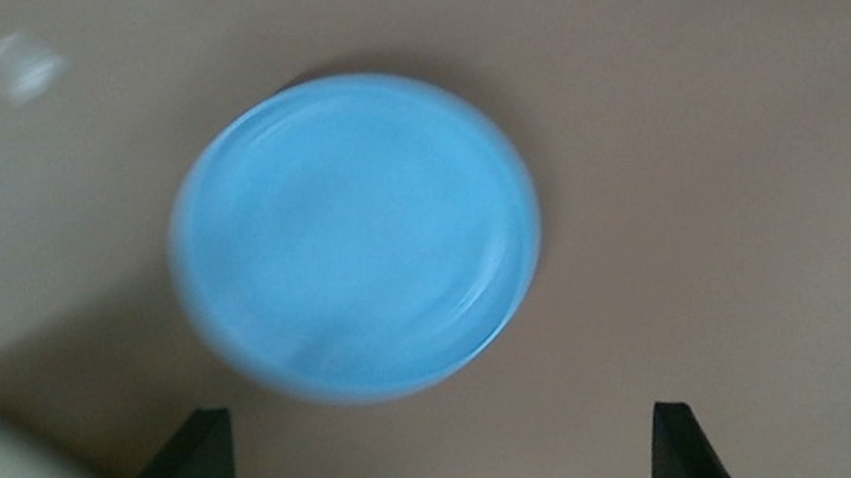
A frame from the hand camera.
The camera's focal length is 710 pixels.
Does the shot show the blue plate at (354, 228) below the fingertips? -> No.
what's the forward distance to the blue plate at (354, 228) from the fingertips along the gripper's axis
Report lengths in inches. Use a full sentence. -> Along where the gripper points, the separation between its tips and the blue plate at (354, 228) is 10.0 inches.
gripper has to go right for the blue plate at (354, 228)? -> no
